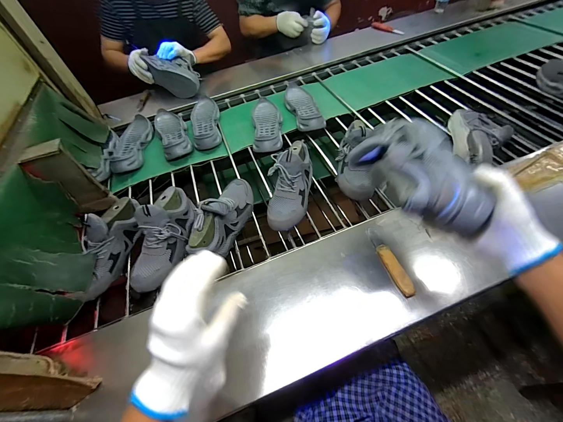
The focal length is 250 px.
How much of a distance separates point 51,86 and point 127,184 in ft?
1.408

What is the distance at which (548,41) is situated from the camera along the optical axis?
1.100 meters

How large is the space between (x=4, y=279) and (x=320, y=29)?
1434 mm

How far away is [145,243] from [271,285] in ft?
1.038

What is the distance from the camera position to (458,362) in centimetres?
100.5

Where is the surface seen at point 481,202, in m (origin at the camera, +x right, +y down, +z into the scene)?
(0.288, -0.013, 0.356)

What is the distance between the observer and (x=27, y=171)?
0.589 m

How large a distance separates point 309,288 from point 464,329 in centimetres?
96.4

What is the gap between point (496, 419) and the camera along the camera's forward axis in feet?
2.934

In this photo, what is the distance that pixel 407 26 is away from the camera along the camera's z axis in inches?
48.21

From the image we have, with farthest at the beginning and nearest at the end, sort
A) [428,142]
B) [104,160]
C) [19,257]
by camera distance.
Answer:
[104,160]
[19,257]
[428,142]

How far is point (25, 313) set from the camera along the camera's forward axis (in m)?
0.460

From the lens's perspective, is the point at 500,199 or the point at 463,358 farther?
the point at 463,358

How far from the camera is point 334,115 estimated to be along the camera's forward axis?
963 millimetres

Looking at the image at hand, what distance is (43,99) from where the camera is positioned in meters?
0.769

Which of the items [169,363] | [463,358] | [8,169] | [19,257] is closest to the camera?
[169,363]

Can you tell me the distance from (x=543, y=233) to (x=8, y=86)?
1.168 meters

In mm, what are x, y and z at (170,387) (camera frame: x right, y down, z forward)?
(-128, 204, 286)

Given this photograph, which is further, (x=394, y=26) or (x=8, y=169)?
(x=394, y=26)

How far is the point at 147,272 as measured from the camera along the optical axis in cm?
55.2

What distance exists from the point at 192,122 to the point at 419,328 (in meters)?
1.280

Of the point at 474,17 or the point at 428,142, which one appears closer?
the point at 428,142

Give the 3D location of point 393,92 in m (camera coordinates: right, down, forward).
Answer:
(0.450, -0.473, 0.991)
